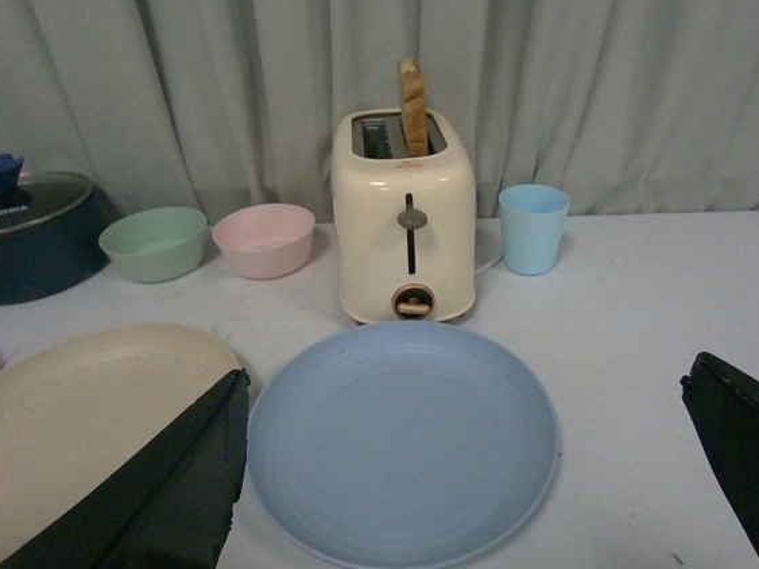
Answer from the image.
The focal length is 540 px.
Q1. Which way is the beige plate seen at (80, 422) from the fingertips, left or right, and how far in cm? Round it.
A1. 27 cm left.

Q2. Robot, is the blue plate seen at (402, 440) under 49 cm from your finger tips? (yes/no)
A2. Yes.

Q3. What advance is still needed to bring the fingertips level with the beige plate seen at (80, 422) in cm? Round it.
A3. 23 cm.

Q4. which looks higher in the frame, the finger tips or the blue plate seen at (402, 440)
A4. The finger tips.

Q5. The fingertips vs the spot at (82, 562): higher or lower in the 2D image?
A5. Higher.

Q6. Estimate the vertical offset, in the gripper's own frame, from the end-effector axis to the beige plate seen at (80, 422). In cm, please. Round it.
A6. 26 cm down.

